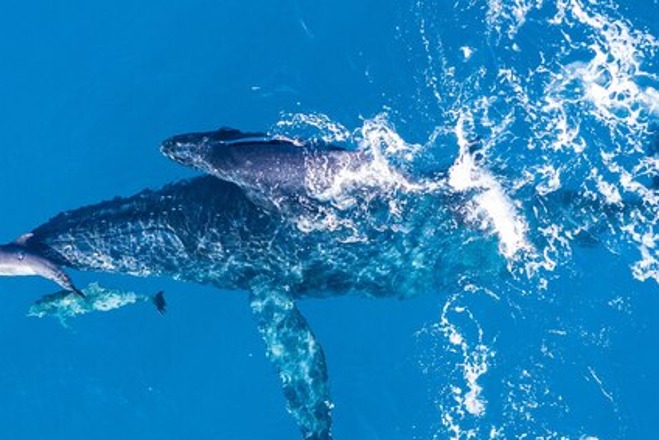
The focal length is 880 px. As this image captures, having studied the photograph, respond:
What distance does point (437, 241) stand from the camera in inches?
854

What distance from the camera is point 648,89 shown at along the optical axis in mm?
21942

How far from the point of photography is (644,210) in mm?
21621

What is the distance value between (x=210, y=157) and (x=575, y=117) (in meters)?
9.44

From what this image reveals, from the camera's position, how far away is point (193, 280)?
75.3 feet

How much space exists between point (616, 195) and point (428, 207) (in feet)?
15.6

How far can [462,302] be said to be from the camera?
72.9 feet

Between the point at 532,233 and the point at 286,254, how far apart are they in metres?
6.14

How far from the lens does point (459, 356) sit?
2197cm

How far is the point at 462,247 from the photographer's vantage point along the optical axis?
21727 millimetres

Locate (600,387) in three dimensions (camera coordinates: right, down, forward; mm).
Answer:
(6672, 4134, 21426)

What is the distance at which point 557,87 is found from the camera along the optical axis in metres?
22.4

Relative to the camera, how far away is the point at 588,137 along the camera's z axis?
2201 centimetres

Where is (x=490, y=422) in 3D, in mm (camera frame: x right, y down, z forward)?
(3922, 4930, 21372)

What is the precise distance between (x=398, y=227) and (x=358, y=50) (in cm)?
551

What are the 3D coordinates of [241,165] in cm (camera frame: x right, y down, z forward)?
(-187, -116, 1898)

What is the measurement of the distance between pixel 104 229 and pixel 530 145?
35.7 ft

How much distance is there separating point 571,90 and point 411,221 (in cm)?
538
